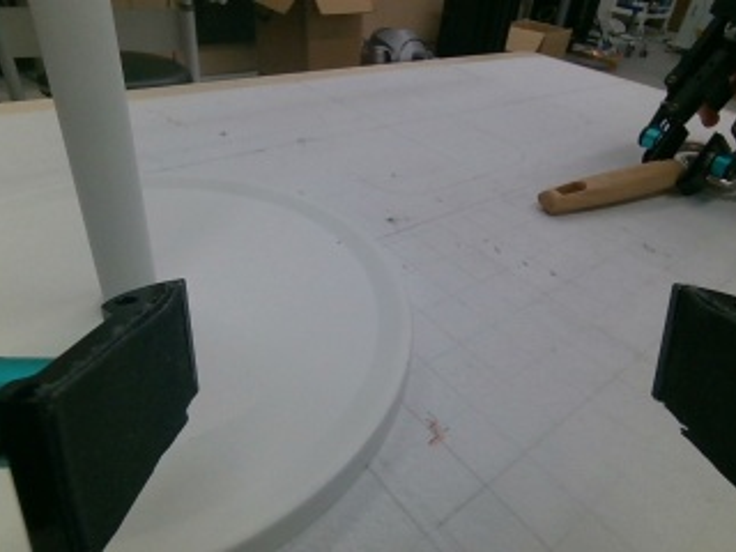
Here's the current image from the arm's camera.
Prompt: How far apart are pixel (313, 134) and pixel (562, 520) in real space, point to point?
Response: 12.2 in

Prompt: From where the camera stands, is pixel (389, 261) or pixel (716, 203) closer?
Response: Pixel (389, 261)

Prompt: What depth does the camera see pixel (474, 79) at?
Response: 22.8 in

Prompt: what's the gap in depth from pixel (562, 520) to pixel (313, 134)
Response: 9.1 in

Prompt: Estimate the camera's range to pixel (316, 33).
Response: 86.6 in

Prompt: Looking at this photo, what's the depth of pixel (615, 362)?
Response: 8.1 in

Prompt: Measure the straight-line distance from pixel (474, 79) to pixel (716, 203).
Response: 12.3 in

